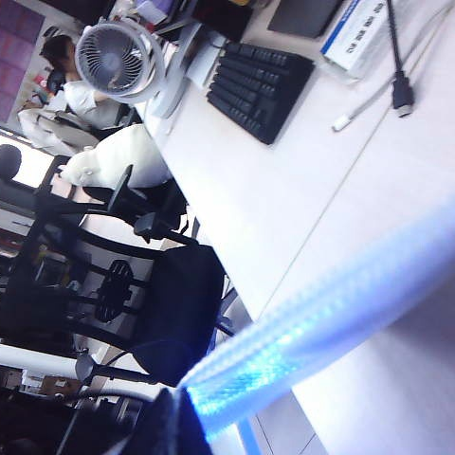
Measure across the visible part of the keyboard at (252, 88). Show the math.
True size ≈ 13.3 cm
Edge pixels: (235, 122), (273, 50)
Size in pixels = √((273 − 235)² + (122 − 50)²) = 81 px
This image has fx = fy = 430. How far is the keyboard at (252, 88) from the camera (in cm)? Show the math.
Distance = focal length × true size / size in pixels = 430 × 13.3 / 81 = 70.6 cm
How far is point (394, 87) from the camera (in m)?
0.447
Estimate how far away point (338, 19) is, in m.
0.623
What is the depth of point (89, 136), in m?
2.953
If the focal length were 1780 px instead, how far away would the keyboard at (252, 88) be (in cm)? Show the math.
Distance = focal length × true size / size in pixels = 1780 × 13.3 / 81 = 292.3 cm
